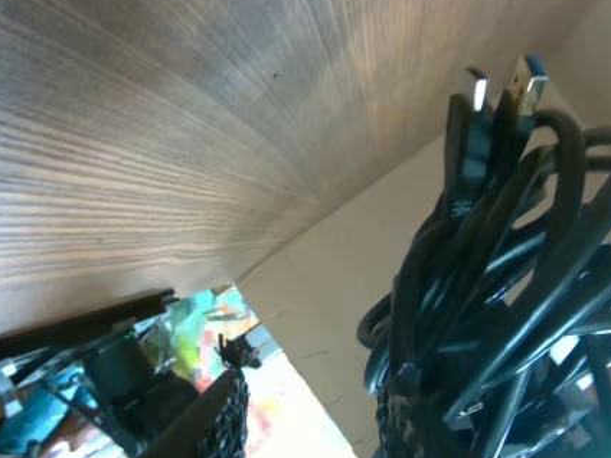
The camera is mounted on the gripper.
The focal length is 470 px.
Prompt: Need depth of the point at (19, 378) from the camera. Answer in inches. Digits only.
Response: 16.1

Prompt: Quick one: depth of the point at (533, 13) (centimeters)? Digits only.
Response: 48.7

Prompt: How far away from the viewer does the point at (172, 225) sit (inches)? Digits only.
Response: 15.1

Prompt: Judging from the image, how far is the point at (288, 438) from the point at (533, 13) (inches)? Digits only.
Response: 97.4

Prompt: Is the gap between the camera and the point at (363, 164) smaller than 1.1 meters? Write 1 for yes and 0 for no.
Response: 1

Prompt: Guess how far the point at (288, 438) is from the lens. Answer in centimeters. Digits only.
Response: 252.5

